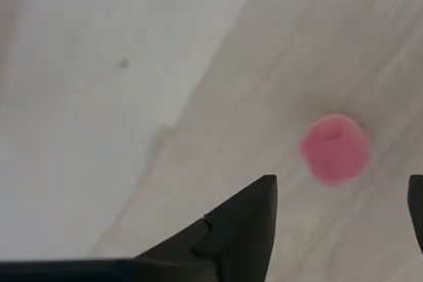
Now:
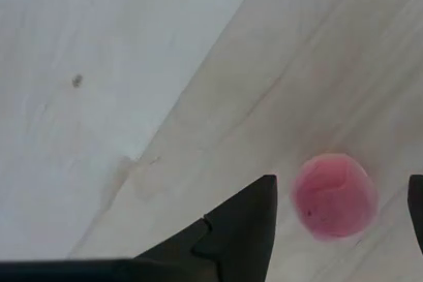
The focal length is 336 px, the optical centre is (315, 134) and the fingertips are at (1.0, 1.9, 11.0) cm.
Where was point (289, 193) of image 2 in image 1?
[298, 150]
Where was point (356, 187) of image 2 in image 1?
[354, 144]
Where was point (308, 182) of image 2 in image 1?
[313, 140]
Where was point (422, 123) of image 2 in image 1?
[407, 86]
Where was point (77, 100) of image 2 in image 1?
[122, 79]
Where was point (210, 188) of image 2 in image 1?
[233, 148]
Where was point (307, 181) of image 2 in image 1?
[313, 140]
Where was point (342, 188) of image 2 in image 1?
[343, 145]
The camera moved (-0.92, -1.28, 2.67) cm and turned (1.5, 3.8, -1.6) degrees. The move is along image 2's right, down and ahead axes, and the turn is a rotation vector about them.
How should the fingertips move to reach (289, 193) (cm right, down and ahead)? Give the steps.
Match in image 1: (298, 150)
Lens distortion: small
Corrected for the turn = (298, 150) rotated by (-1.5, -3.8, 1.6) degrees = (275, 158)
Parallax in y = 158 − 193 = -35 px
Pixels from centre = 158 − 134 = 24 px
Depth = (focal length × move down − pixels from centre × move ahead) ÷ parallax = (336 × (-1.28) − 24 × 2.67) ÷ (-35) = (-430.08 − 64.08) ÷ (-35) = -494.16 ÷ (-35) = 14.1 cm
Right of the camera = (x − centre x) × depth ÷ focal length = (289 − 315) × 14.1 ÷ 336 = -1.1 cm
Down from the camera = (y − centre y) × depth ÷ focal length = (193 − 134) × 14.1 ÷ 336 = 2.5 cm
From the fingertips = (right, down, depth) − fingertips = (-1.1, 2.5, 14.1) − (1.0, 1.9, 11.0) = (-2.1, 0.6, 3.1) cm
Would the fingertips close on that exact spot? no
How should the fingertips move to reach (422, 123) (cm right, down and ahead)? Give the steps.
Match in image 1: (407, 86)
Lens distortion: small
Corrected for the turn = (407, 86) rotated by (-1.5, -3.8, 1.6) degrees = (384, 98)
Parallax in x = 384 − 422 = -38 px
Pixels from centre = 384 − 315 = 69 px
Depth = (focal length × move right − pixels from centre × move ahead) ÷ parallax = (336 × (-0.92) − 69 × 2.67) ÷ (-38) = (-309.12 − 184.23) ÷ (-38) = -493.35 ÷ (-38) = 13.0 cm
Right of the camera = (x − centre x) × depth ÷ focal length = (422 − 315) × 13.0 ÷ 336 = 4.1 cm
Down from the camera = (y − centre y) × depth ÷ focal length = (123 − 134) × 13.0 ÷ 336 = -0.4 cm
From the fingertips = (right, down, depth) − fingertips = (4.1, -0.4, 13.0) − (1.0, 1.9, 11.0) = (3.1, -2.3, 2.0) cm
Would the fingertips close on that exact spot? no
